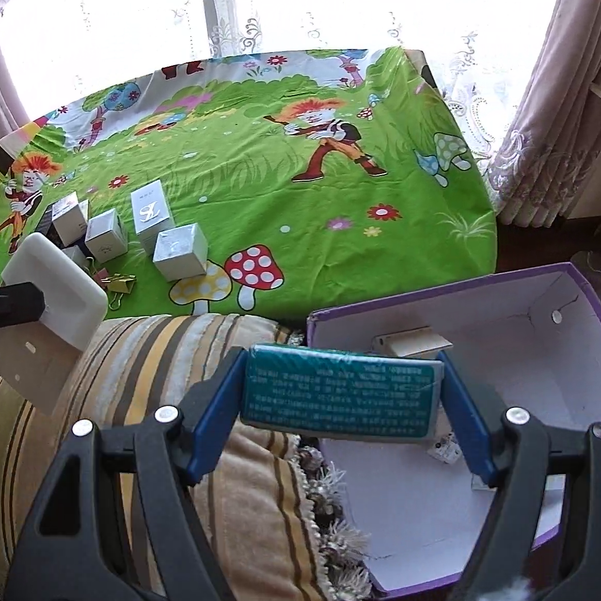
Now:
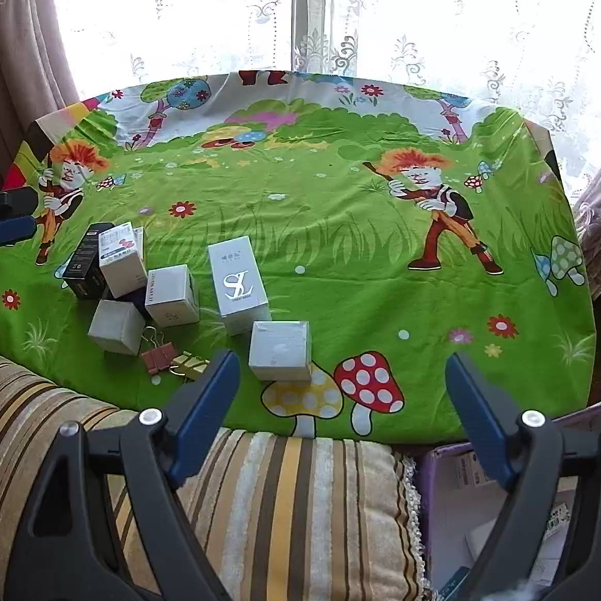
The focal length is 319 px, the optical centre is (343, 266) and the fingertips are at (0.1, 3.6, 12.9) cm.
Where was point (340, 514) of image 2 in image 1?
[204, 352]
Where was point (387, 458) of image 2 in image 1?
[267, 325]
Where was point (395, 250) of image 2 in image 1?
[283, 171]
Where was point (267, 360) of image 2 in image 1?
[164, 256]
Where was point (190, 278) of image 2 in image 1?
[118, 219]
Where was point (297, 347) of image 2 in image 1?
[188, 242]
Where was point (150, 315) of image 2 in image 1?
[91, 253]
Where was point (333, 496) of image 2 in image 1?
[202, 340]
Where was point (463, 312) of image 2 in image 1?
[344, 206]
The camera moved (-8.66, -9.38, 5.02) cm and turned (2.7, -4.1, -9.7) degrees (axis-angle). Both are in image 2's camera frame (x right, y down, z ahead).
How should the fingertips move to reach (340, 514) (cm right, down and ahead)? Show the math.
Same point in image 1: (204, 352)
Lens distortion: too large to triangulate
Depth ≈ 14.2 cm
Right of the camera ≈ -0.2 cm
Down from the camera ≈ 14.3 cm
From the fingertips = (right, down, depth) - fingertips = (-0.2, 14.3, 14.2) - (0.1, 3.6, 12.9) = (-0.3, 10.7, 1.3) cm
Would the fingertips close on that exact spot? no
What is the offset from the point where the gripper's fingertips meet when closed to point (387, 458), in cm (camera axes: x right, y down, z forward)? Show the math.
Same point in image 1: (267, 325)
Lens distortion: too large to triangulate
Depth ≈ 20.5 cm
Right of the camera ≈ 3.3 cm
Down from the camera ≈ 14.4 cm
From the fingertips = (right, down, depth) - fingertips = (3.3, 14.4, 20.5) - (0.1, 3.6, 12.9) = (3.2, 10.8, 7.6) cm
Would the fingertips close on that exact spot? no
